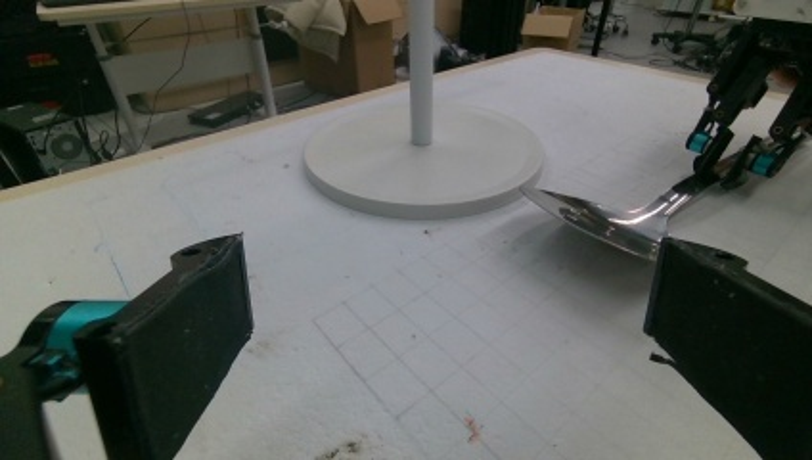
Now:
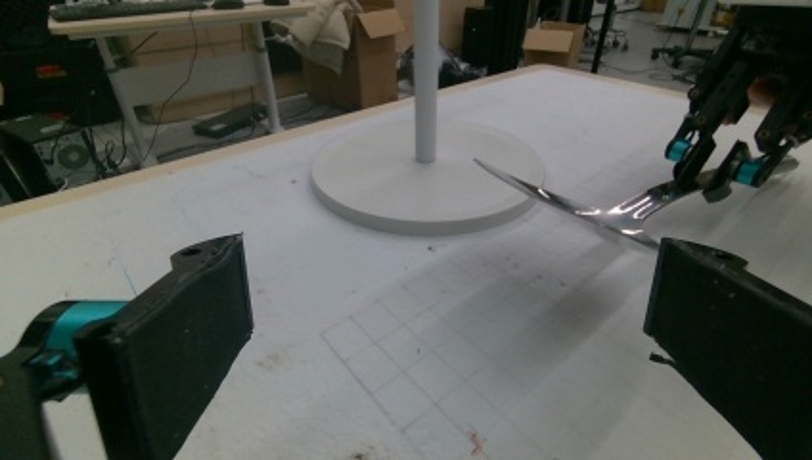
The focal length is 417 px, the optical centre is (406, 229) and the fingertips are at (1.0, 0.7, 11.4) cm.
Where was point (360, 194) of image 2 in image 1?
[355, 178]
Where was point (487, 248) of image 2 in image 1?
[484, 231]
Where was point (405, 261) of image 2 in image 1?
[400, 245]
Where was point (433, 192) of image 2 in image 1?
[429, 175]
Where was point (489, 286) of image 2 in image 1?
[487, 270]
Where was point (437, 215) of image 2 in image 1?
[433, 198]
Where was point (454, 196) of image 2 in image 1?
[451, 179]
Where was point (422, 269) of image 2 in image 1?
[417, 253]
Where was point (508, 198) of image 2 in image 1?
[507, 180]
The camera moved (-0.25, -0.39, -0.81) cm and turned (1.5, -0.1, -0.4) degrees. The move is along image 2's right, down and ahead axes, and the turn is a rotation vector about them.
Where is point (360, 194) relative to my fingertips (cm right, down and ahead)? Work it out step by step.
Match in image 1: (355, 178)
Lens distortion: small
Without the rotation = (355, 178) rotated by (-1.5, 0.1, 0.4) degrees = (356, 189)
Disparity in y = 189 - 194 = -5 px, too small to triangulate
Depth by eye ≈ 33.2 cm
Right of the camera = (x - centre x) · depth / focal length = (360 - 406) · 33.2 / 417 = -3.7 cm
Down from the camera = (y - centre y) · depth / focal length = (194 - 229) · 33.2 / 417 = -2.8 cm
Offset = (right, down, depth) - fingertips = (-3.7, -2.8, 33.2) - (1.0, 0.7, 11.4) = (-4.7, -3.5, 21.8) cm
If I closed now, would that point be between the fingertips? no
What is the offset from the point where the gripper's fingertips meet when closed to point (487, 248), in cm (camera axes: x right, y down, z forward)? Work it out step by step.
Match in image 1: (484, 231)
Lens distortion: small
Without the rotation = (484, 231) rotated by (-1.5, 0.1, 0.4) degrees = (485, 242)
Disparity in y = 242 - 248 = -6 px, too small to triangulate
Depth by eye ≈ 29.1 cm
Right of the camera = (x - centre x) · depth / focal length = (487 - 406) · 29.1 / 417 = 5.7 cm
Down from the camera = (y - centre y) · depth / focal length = (248 - 229) · 29.1 / 417 = 1.3 cm
Offset = (right, down, depth) - fingertips = (5.7, 1.3, 29.1) - (1.0, 0.7, 11.4) = (4.7, 0.6, 17.7) cm
If I closed now, would that point be between the fingertips? no
